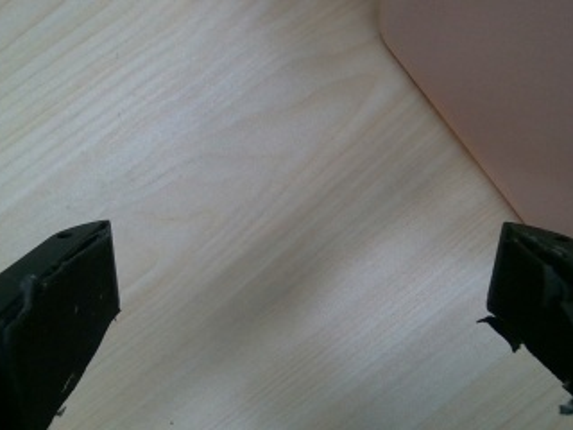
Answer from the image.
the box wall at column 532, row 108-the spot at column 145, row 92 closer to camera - The box wall at column 532, row 108
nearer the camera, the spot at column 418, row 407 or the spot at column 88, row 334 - The spot at column 88, row 334
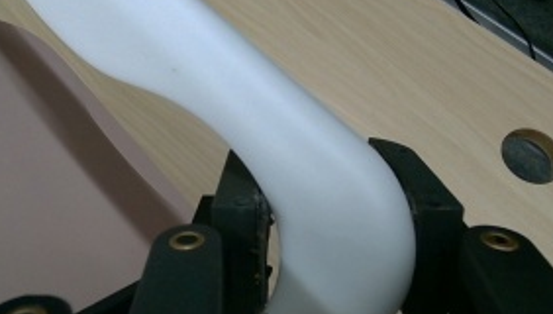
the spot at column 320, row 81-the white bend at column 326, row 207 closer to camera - The white bend at column 326, row 207
